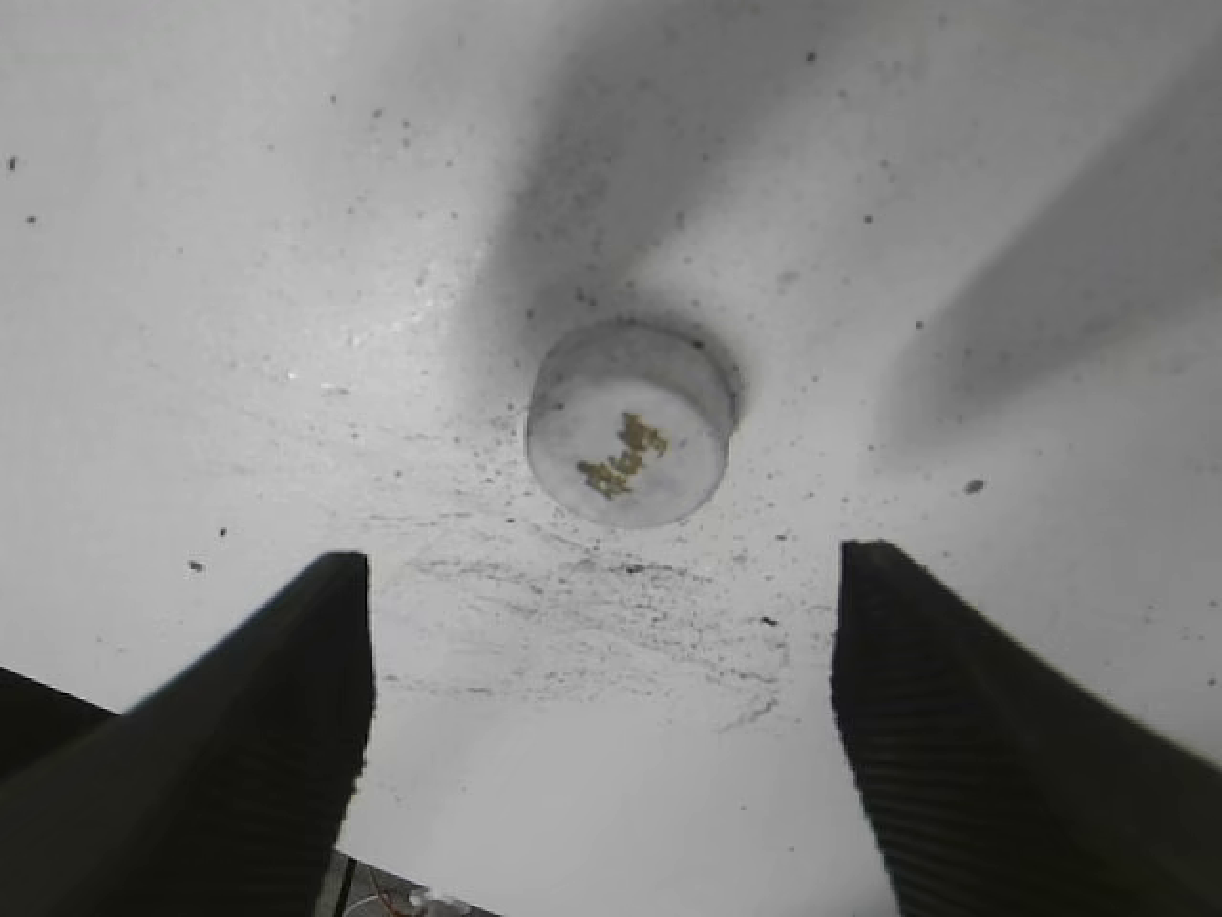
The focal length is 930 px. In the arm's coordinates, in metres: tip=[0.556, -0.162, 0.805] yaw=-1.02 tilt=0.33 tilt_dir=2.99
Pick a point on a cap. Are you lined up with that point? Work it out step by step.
Cap: pixel (631, 426)
Going straight down, the gripper lands at: (633, 515)
Error right in the image ≈ -0.001 m
Error up in the image ≈ 0.016 m
Image right, in the arm's axes = (cos(yaw), sin(yaw)) = (cos(-1.02), sin(-1.02)) = (0.523, -0.852)
Image up, in the arm's axes = (-sin(yaw), cos(yaw)) = (0.852, 0.523)
Move = error right × image right + error up × image up = -0.001 × (0.523, -0.852) + 0.016 × (0.852, 0.523) = (0.013, 0.009) m
Target = tip + move = (0.556, -0.162) + (0.013, 0.009) = (0.569, -0.153) m
Distance to move = √(0.013² + 0.009²) = 0.016 m
Lined up (within 0.02 m)? 0.016 < 0.02, so yes
